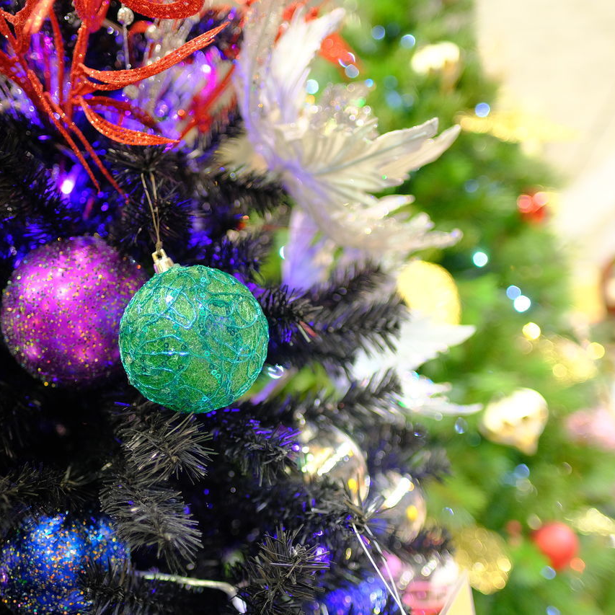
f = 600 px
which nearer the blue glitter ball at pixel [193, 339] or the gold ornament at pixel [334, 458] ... blue glitter ball
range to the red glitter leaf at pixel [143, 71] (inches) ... 12.7
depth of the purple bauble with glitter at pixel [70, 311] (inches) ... 13.1
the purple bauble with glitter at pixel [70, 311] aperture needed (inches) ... 3.3
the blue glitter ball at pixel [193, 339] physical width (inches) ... 2.9
